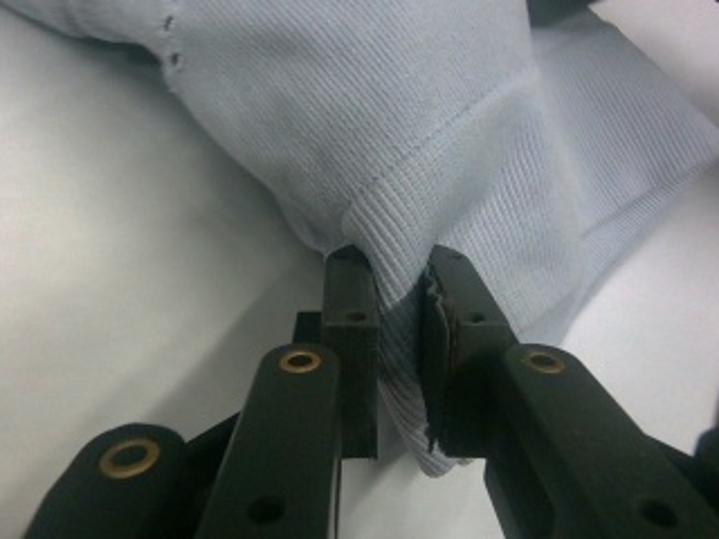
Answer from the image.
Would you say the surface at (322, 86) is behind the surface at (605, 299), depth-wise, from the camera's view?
No.
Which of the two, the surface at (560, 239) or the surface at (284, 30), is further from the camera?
surface at (560, 239)
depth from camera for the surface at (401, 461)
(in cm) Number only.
12.0
